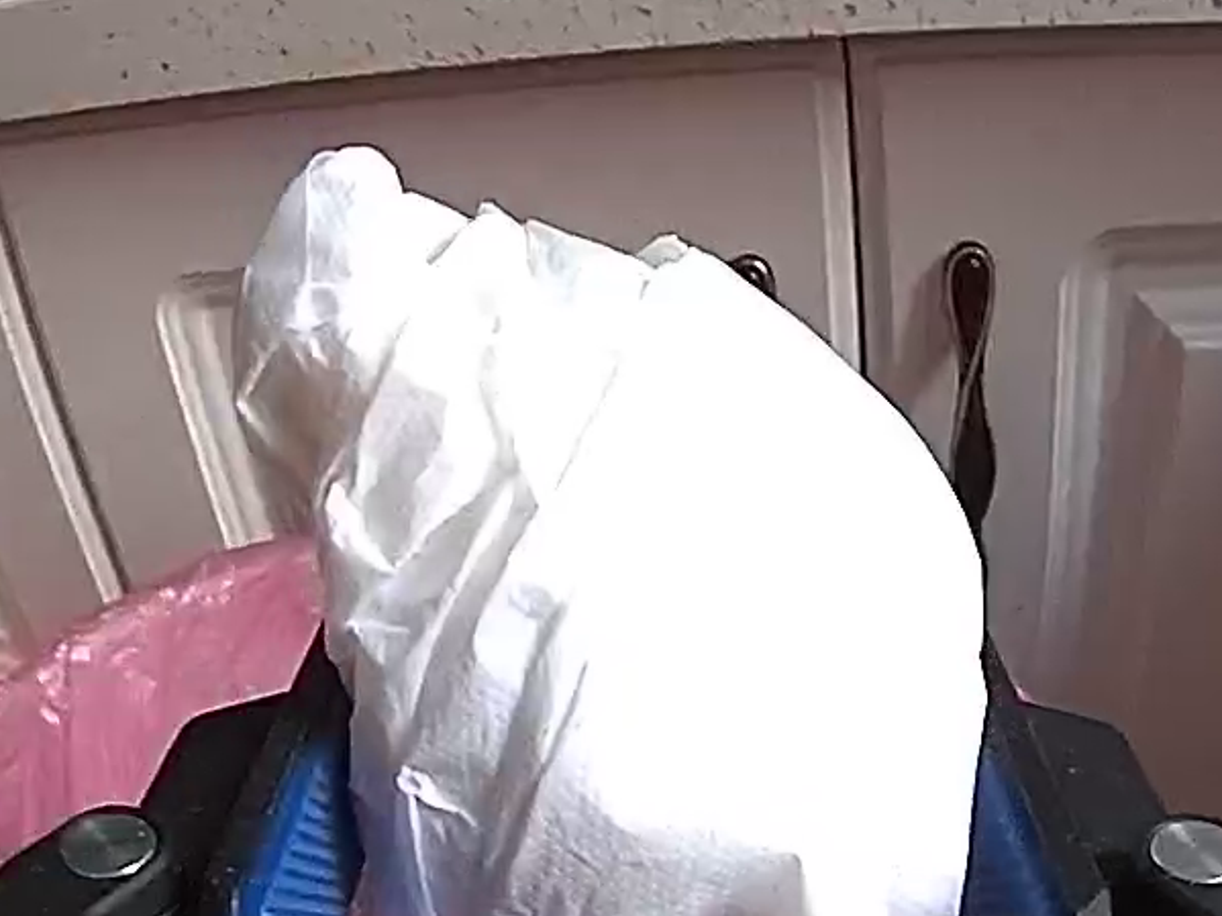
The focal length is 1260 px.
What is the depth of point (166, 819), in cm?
8.1
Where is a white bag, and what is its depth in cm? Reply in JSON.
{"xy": [639, 647], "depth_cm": 9.0}
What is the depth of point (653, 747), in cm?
8.7
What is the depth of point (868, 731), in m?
0.090
